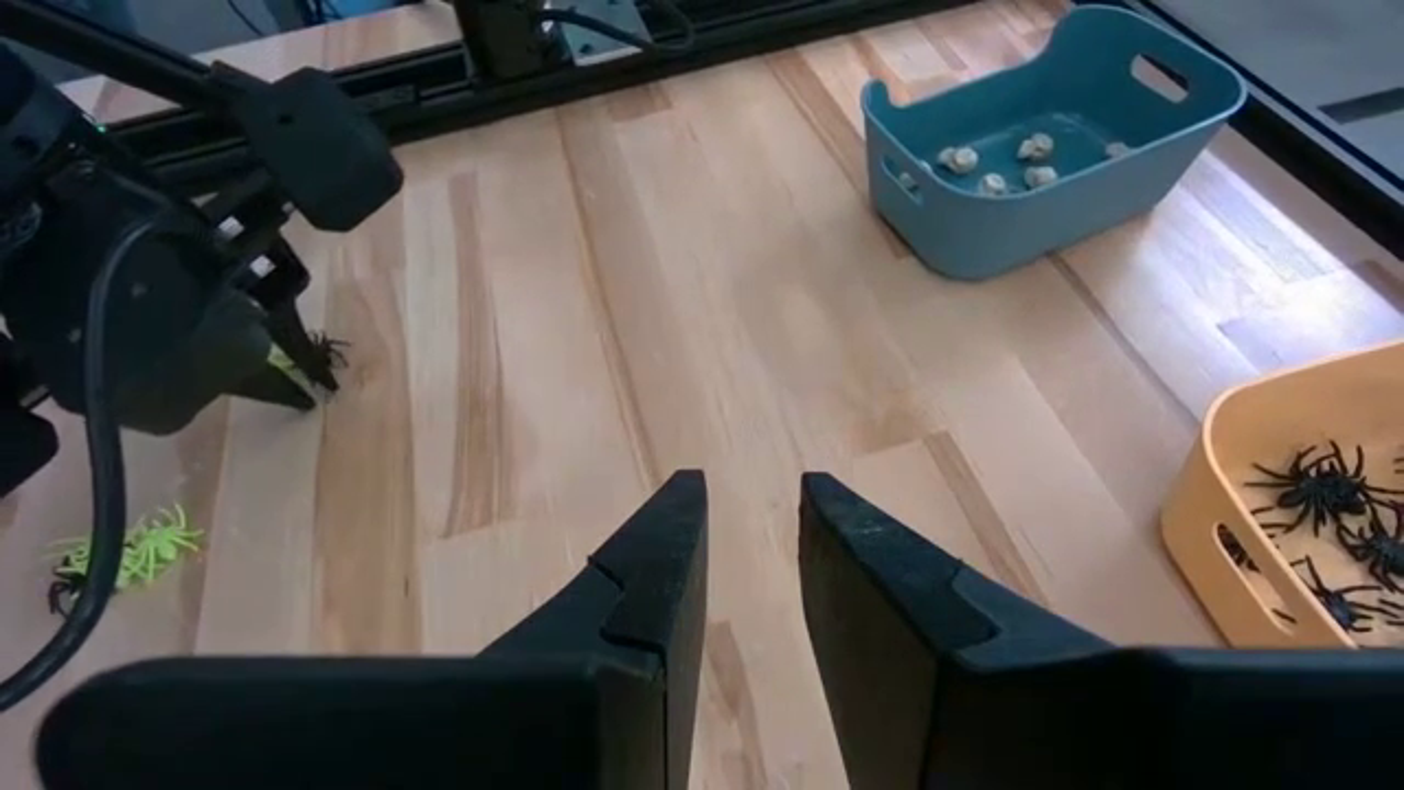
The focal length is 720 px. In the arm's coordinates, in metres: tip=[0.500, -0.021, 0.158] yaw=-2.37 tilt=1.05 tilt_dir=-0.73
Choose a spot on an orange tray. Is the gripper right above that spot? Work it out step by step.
Orange tray: at (1332, 398)
Spot straight below the gripper: (791, 749)
Error right in the image ≈ 0.192 m
Error up in the image ≈ 0.094 m
Image right, in the arm's axes = (cos(yaw), sin(yaw)) = (cos(-2.37), sin(-2.37)) = (-0.717, -0.697)
Image up, in the arm's axes = (-sin(yaw), cos(yaw)) = (0.697, -0.717)
Move = error right · image right + error up · image up = 0.192 · (-0.717, -0.697) + 0.094 · (0.697, -0.717) = (-0.072, -0.201) m
Target = tip + move = (0.500, -0.021) + (-0.072, -0.201) = (0.428, -0.222) m
Length of the move = √((-0.072)² + (-0.201)²) = 0.214 m
Lined up (within 0.02 m)? 0.214 ≥ 0.02, so no
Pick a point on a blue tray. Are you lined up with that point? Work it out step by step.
Blue tray: at (1076, 97)
Spot straight below the gripper: (791, 749)
Error right in the image ≈ 0.178 m
Error up in the image ≈ 0.305 m
Image right, in the arm's axes = (cos(yaw), sin(yaw)) = (cos(-2.37), sin(-2.37)) = (-0.717, -0.697)
Image up, in the arm's axes = (-sin(yaw), cos(yaw)) = (0.697, -0.717)
Move = error right · image right + error up · image up = 0.178 · (-0.717, -0.697) + 0.305 · (0.697, -0.717) = (0.085, -0.343) m
Target = tip + move = (0.500, -0.021) + (0.085, -0.343) = (0.585, -0.364) m
Length of the move = √(0.085² + (-0.343)²) = 0.353 m
Lined up (within 0.02 m)? 0.353 ≥ 0.02, so no
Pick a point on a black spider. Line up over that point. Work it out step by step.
Black spider: at (1328, 492)
Spot straight below the gripper: (791, 749)
Error right in the image ≈ 0.196 m
Error up in the image ≈ 0.076 m
Image right, in the arm's axes = (cos(yaw), sin(yaw)) = (cos(-2.37), sin(-2.37)) = (-0.717, -0.697)
Image up, in the arm's axes = (-sin(yaw), cos(yaw)) = (0.697, -0.717)
Move = error right · image right + error up · image up = 0.196 · (-0.717, -0.697) + 0.076 · (0.697, -0.717) = (-0.088, -0.191) m
Target = tip + move = (0.500, -0.021) + (-0.088, -0.191) = (0.412, -0.212) m
Length of the move = √((-0.088)² + (-0.191)²) = 0.210 m
Lined up to begin with (within 0.02 m)? 0.210 ≥ 0.02, so no
